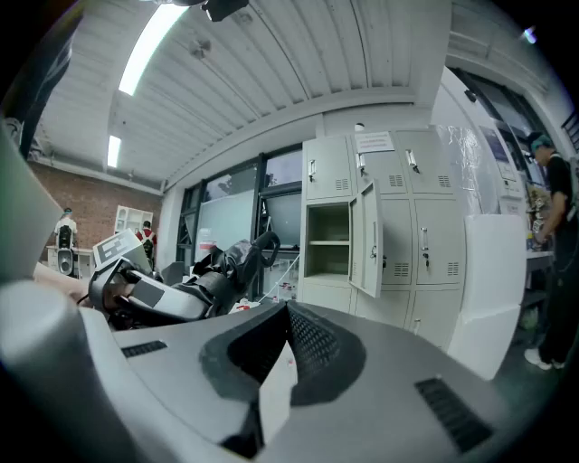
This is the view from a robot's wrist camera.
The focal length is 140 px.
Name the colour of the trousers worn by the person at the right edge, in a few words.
Black
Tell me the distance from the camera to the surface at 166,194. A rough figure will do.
~3.26 metres.
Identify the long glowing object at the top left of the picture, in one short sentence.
It is a ceiling light.
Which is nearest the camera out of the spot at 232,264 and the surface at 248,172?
The spot at 232,264.
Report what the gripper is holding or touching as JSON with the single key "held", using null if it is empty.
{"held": null}
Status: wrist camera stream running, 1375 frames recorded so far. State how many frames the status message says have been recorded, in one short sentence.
The status message says 1375 frames have been recorded.
